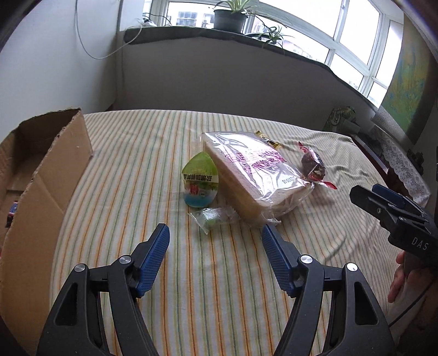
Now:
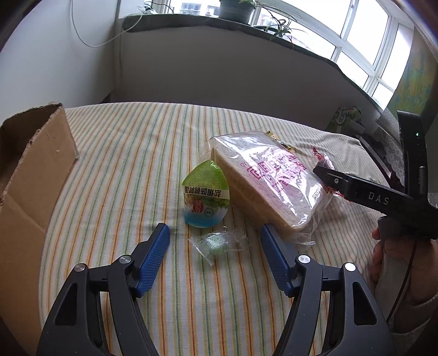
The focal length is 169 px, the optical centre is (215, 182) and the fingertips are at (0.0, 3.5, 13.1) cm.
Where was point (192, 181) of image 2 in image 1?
[189, 169]
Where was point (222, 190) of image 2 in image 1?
[213, 176]
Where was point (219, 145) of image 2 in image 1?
[209, 139]
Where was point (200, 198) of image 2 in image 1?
[195, 182]
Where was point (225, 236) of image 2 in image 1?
[218, 211]
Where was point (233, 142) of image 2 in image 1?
[221, 138]
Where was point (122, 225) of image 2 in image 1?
[133, 205]
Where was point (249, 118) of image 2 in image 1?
[241, 121]
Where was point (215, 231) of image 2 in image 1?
[209, 207]
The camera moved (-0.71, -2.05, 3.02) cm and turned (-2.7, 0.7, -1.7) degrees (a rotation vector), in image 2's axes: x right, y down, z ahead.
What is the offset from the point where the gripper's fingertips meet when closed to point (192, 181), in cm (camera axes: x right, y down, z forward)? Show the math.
Match in image 1: (189, 169)
Lens distortion: small
With the camera's turn undone = (189, 169) rotated by (2.7, -0.7, 1.7) degrees = (187, 160)
Disparity in y = 160 − 181 = -21 px
Pixels from centre = 160 − 182 = -22 px
Depth = (focal length × move down − pixels from centre × move ahead) ÷ disparity = (169 × (-2.05) − (-22) × 3.02) ÷ (-21) = (-346.45 − (-66.44)) ÷ (-21) = -280.01 ÷ (-21) = 13.3 cm
Right of the camera = (x − centre x) × depth ÷ focal length = (192 − 215) × 13.3 ÷ 169 = -1.8 cm
Down from the camera = (y − centre y) × depth ÷ focal length = (181 − 182) × 13.3 ÷ 169 = -0.1 cm
From the fingertips = (right, down, depth) − fingertips = (-1.8, -0.1, 13.3) − (0.0, 3.5, 13.1) = (-1.8, -3.6, 0.2) cm
Is that point where the fingertips would close? no
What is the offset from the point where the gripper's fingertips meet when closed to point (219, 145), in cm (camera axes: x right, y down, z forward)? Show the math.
Match in image 1: (209, 139)
Lens distortion: small
With the camera's turn undone = (209, 139) rotated by (2.7, -0.7, 1.7) degrees = (208, 130)
Disparity in y = 130 − 145 = -15 px
Pixels from centre = 130 − 182 = -52 px
Depth = (focal length × move down − pixels from centre × move ahead) ÷ disparity = (169 × (-2.05) − (-52) × 3.02) ÷ (-15) = (-346.45 − (-157.04)) ÷ (-15) = -189.41 ÷ (-15) = 12.6 cm
Right of the camera = (x − centre x) × depth ÷ focal length = (219 − 215) × 12.6 ÷ 169 = 0.3 cm
Down from the camera = (y − centre y) × depth ÷ focal length = (145 − 182) × 12.6 ÷ 169 = -2.8 cm
From the fingertips = (right, down, depth) − fingertips = (0.3, -2.8, 12.6) − (0.0, 3.5, 13.1) = (0.3, -6.3, -0.5) cm
Is that point where the fingertips would close? no
